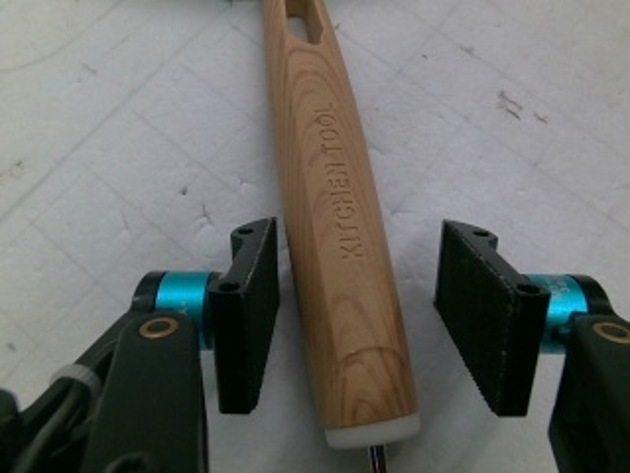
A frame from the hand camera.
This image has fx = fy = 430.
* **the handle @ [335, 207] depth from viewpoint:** 9.5 cm
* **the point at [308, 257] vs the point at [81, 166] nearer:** the point at [308, 257]
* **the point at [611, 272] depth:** 11.2 cm
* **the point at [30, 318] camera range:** 10.5 cm
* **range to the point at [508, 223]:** 11.4 cm
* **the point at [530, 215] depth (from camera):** 11.5 cm
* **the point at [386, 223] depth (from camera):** 11.4 cm
